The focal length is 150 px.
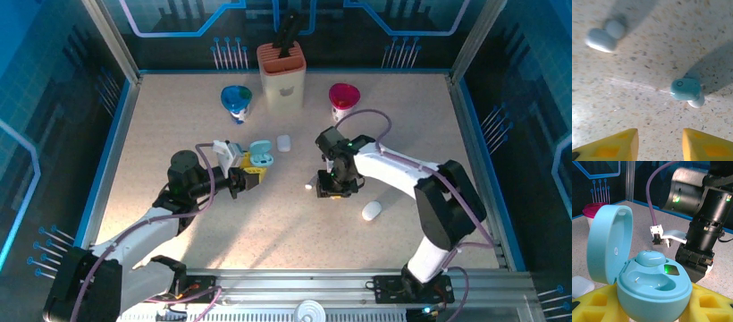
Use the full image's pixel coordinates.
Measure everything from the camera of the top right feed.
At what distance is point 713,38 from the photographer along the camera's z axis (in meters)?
0.095

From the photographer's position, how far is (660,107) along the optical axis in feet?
0.414

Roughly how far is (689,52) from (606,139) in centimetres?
7.3

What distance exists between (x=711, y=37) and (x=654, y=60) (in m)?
0.042

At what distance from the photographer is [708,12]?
90 millimetres

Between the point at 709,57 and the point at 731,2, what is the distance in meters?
0.034

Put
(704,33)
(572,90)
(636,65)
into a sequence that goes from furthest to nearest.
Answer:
(572,90) → (636,65) → (704,33)

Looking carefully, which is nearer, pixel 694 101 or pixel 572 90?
pixel 694 101

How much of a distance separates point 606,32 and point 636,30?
0.065 ft

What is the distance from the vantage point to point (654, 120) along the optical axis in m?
0.134

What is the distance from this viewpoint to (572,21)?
11.4 cm

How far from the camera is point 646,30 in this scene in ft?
0.340

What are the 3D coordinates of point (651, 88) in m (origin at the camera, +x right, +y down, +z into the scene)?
(-0.001, 0.007, 0.121)

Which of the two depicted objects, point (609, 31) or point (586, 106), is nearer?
point (609, 31)

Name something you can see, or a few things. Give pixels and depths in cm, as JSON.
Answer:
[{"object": "earbud", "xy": [685, 89], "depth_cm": 10.3}]

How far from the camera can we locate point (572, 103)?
0.150 meters

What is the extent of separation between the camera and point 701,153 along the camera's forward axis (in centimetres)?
6.1

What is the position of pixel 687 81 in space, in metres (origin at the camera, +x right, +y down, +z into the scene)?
(0.025, 0.000, 0.106)
